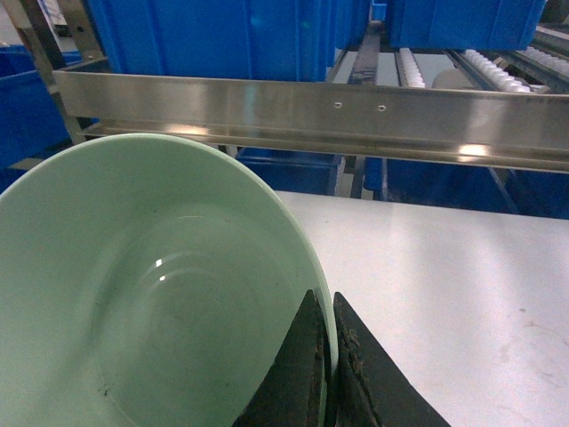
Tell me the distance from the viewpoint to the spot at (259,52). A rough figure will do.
Approximately 48 cm
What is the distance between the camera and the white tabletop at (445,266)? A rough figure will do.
Approximately 48 cm
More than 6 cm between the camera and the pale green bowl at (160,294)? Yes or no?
Yes
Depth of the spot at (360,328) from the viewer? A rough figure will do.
Approximately 8 cm
